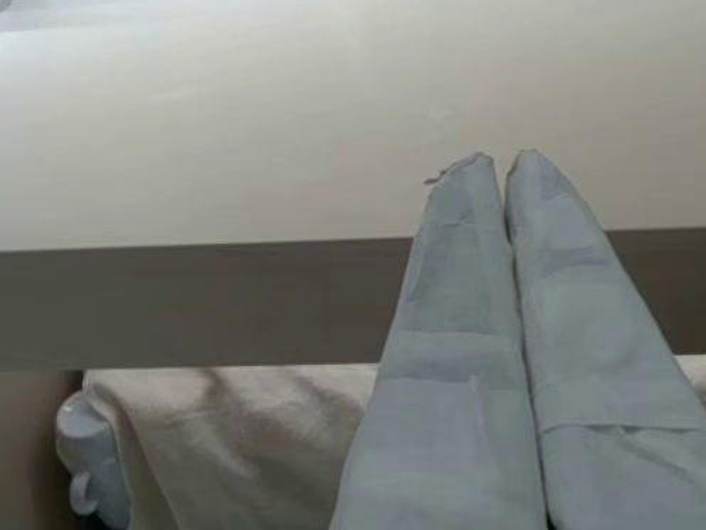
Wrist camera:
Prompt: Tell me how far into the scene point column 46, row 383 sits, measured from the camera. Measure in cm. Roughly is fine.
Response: 81

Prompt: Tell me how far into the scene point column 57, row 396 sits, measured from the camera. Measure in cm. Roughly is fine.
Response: 82

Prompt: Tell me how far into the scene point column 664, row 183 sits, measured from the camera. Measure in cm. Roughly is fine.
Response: 44

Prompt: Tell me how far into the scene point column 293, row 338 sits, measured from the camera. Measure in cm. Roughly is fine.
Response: 50

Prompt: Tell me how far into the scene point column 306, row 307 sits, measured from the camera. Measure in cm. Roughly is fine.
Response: 48

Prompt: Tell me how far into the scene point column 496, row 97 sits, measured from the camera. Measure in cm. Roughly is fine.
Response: 51

